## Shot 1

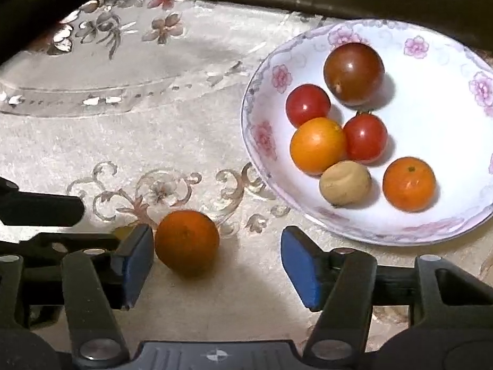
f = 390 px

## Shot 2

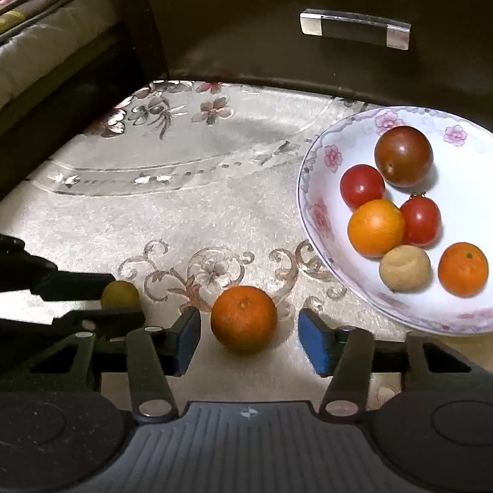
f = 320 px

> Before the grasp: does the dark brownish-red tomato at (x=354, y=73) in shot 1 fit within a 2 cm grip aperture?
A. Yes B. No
B. No
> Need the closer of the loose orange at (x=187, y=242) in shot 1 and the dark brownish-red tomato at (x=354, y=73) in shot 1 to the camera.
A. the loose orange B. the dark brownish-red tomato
A. the loose orange
